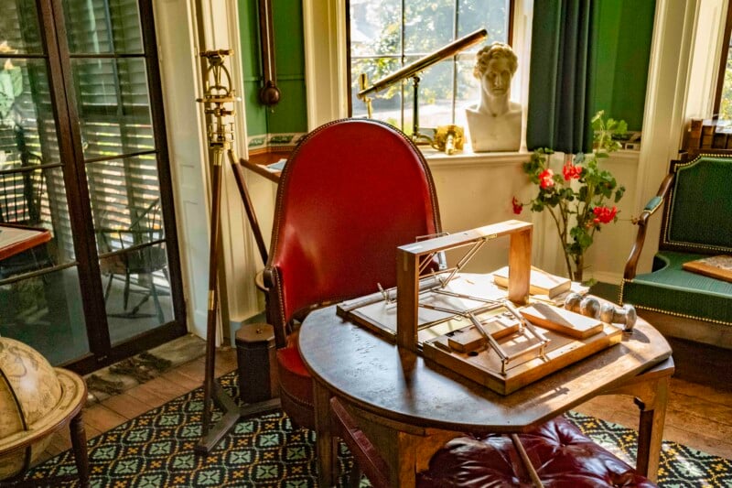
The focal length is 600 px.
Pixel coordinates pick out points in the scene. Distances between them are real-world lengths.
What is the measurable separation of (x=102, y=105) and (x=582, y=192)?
238 cm

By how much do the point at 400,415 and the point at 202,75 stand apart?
2.10 meters

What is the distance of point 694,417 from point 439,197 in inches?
62.4

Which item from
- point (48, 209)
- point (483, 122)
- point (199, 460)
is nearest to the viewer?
point (199, 460)

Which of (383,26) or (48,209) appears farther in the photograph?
(383,26)

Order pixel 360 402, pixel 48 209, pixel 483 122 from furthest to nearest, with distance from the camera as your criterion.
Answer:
pixel 483 122 > pixel 48 209 > pixel 360 402

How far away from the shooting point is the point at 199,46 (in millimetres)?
2703

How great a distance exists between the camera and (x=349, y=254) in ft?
7.40

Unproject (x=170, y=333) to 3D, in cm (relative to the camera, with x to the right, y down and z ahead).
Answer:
(-101, 46, 312)

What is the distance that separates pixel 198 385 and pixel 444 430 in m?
1.79

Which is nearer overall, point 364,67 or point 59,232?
point 59,232

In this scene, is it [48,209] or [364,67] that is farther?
[364,67]

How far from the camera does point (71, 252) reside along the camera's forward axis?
2.69 metres

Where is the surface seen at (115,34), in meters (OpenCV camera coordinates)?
(-1.13, -0.95, 2.73)

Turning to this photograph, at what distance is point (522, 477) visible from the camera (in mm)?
1392

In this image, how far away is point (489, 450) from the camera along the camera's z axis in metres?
1.48

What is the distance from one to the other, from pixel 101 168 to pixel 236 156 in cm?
62

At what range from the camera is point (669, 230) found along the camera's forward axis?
306 centimetres

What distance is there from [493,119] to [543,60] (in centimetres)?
38

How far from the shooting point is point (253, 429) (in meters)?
2.38

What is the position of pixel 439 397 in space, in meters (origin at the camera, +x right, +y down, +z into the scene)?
(0.15, 0.31, 1.21)

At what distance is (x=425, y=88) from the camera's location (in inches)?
133

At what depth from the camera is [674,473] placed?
207 centimetres
